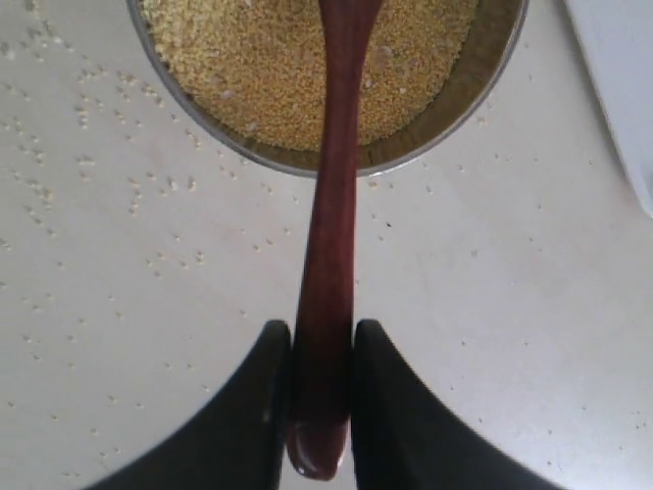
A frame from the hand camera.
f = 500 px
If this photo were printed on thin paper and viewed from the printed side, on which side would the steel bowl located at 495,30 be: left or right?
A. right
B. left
A
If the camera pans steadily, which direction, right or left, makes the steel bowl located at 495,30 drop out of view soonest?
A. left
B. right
A
